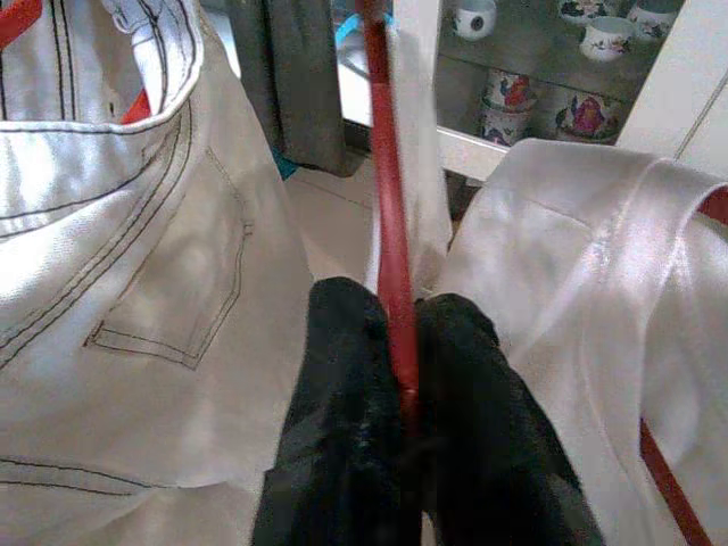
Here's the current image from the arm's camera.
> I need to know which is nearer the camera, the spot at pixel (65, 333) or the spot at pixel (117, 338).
The spot at pixel (65, 333).
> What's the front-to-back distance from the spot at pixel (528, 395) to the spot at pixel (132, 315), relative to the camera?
137 millimeters.
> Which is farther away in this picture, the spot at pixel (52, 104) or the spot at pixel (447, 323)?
The spot at pixel (52, 104).
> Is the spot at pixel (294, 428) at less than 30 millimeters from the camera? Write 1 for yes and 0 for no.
0
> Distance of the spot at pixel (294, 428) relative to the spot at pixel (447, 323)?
30 millimeters.
